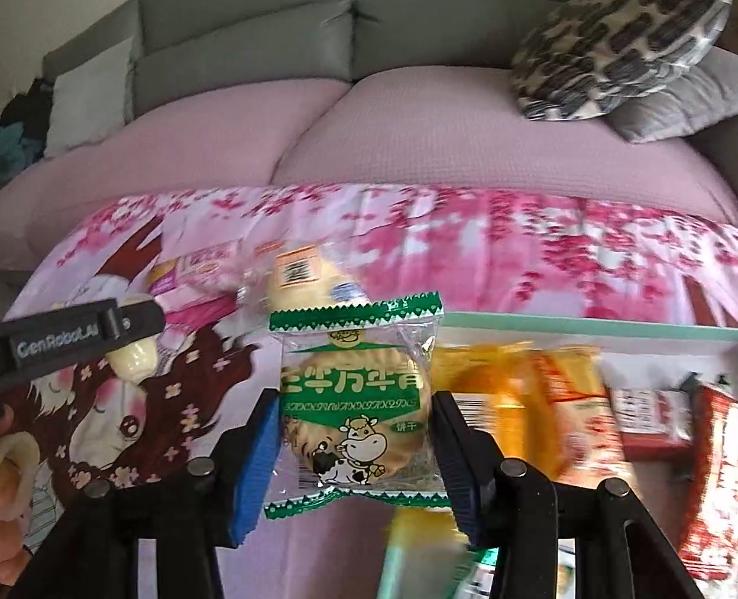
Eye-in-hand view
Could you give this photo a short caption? A black gripper holds up a wrapped biscuit with a cartoon cow on it, in front of a pink and grey sofa.
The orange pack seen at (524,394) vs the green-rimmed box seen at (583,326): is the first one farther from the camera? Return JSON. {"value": false}
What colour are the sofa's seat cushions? The seat cushions are a dusty pink.
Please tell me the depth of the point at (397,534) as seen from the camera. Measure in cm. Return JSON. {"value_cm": 13.8}
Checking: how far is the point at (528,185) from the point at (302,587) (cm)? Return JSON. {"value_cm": 41.3}
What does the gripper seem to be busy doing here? It seems to be moving a packaged snack into or out of a box of other packets.
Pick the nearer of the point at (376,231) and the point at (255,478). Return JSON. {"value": "point at (255,478)"}
